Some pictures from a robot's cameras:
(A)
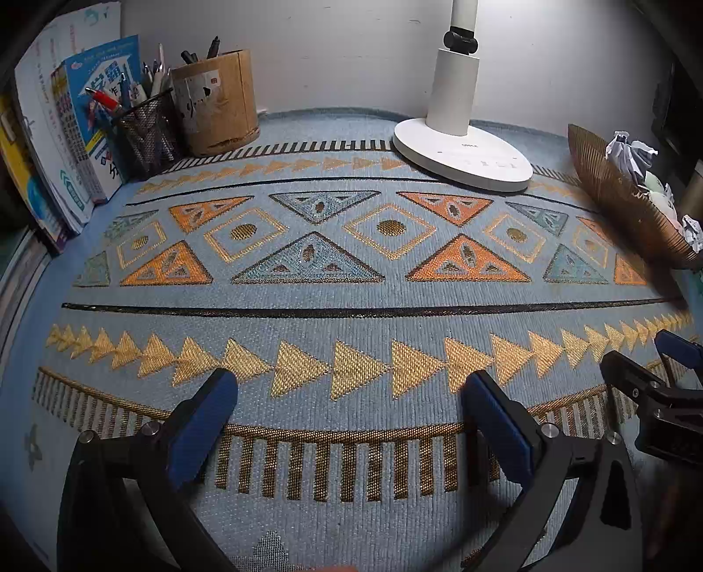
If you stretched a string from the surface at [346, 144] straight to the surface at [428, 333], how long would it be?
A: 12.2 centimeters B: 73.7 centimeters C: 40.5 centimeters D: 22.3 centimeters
D
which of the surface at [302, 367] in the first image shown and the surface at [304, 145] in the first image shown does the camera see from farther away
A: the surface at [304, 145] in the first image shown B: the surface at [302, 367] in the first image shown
A
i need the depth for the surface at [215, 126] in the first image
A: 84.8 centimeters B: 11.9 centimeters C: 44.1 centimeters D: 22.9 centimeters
D
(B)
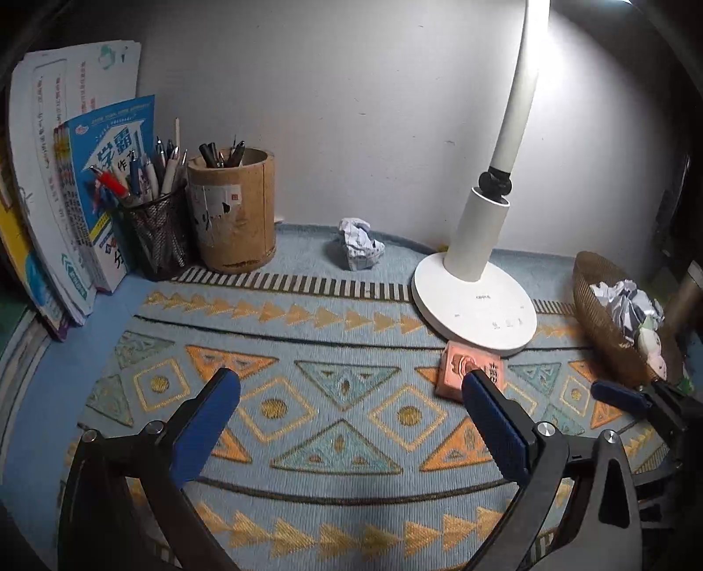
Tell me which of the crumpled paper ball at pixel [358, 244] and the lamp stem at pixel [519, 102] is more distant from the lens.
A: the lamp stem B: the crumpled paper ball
B
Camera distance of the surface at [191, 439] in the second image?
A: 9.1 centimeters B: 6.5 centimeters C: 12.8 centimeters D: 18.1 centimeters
B
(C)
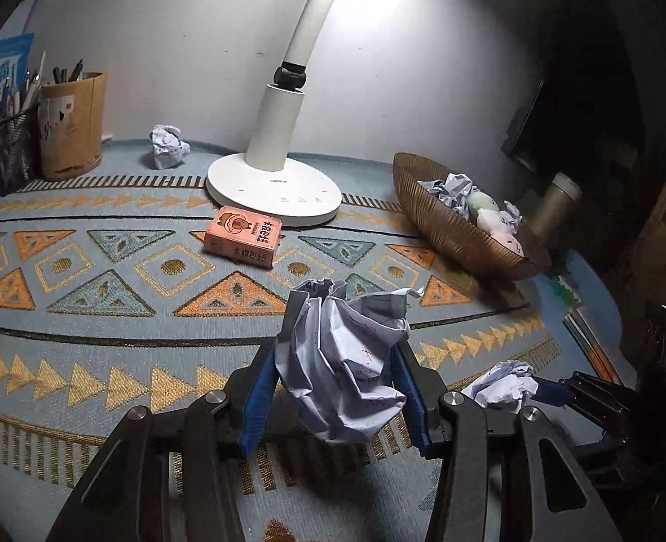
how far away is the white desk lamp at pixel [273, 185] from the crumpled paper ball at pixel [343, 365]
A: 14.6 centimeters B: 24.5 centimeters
B
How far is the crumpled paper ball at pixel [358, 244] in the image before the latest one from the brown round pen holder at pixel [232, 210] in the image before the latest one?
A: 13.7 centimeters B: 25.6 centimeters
A
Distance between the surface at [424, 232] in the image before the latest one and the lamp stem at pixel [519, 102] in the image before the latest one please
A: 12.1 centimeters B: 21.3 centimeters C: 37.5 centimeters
B
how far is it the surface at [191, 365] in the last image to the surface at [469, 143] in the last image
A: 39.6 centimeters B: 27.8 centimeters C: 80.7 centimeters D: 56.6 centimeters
D
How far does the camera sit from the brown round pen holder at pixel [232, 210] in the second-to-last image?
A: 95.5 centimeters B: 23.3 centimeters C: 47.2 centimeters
B
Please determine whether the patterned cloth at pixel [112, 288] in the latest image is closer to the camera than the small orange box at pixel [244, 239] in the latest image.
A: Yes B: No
A
